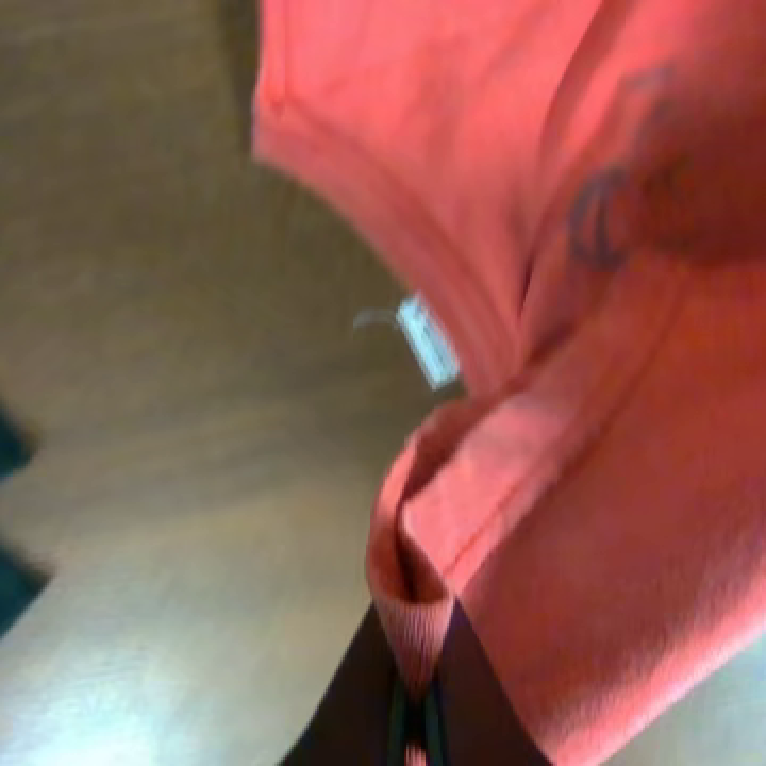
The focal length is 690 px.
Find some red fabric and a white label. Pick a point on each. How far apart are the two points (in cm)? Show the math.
Red fabric: at (730, 209), depth ≈ 23.9 cm
White label: at (433, 352), depth ≈ 25.4 cm
Offset across the image ≈ 11.4 cm
Depth offset = 25.4 - 23.9 = 1.5 cm
Distance = √(offset across the image² + depth offset²) = √(11.4² + 1.5²) = 11.5 cm
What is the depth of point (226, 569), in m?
0.267
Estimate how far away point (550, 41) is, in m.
0.233
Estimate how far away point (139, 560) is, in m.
0.266
